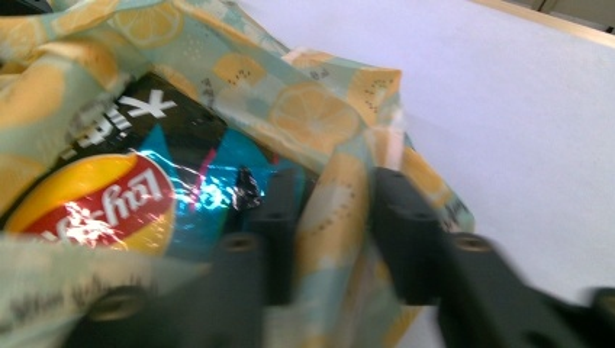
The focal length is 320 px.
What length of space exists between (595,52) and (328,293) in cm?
35.9

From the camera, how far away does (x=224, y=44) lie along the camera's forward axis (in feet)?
0.496

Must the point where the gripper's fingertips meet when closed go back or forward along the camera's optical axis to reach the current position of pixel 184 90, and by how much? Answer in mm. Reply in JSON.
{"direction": "forward", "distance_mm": 44}

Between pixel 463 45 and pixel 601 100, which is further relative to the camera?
pixel 463 45

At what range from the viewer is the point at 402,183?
91mm

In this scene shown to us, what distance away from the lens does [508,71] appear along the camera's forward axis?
10.74 inches

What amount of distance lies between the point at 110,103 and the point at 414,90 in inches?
8.55

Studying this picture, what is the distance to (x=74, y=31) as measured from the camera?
138 millimetres

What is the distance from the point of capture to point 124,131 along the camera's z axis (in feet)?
0.433

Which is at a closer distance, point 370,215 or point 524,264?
point 370,215

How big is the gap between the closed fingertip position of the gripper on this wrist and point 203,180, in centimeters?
4.8

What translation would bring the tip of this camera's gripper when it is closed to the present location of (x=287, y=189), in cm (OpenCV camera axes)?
(-1.4, -0.2, -2.3)

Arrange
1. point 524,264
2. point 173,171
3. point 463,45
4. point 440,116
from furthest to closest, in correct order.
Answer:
point 463,45 → point 440,116 → point 524,264 → point 173,171

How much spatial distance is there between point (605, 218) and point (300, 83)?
201 millimetres

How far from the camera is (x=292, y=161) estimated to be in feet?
0.452

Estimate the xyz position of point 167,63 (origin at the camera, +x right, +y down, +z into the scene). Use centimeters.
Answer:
(-6.9, -5.5, 15.6)

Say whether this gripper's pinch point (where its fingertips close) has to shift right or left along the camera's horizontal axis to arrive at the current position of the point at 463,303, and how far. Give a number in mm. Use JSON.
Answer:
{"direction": "right", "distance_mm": 20}

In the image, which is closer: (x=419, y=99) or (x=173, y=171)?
(x=173, y=171)

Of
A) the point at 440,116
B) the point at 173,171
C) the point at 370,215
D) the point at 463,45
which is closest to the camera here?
the point at 370,215

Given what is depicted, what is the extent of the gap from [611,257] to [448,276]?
7.22 inches

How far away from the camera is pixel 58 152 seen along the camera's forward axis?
119 millimetres

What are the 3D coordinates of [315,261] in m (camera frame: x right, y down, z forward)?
(0.002, 0.023, 0.083)

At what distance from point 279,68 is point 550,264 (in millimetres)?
182

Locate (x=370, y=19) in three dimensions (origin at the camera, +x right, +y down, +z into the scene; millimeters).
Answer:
(66, -161, 327)

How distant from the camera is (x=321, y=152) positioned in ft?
0.444

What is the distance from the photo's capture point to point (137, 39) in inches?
5.79
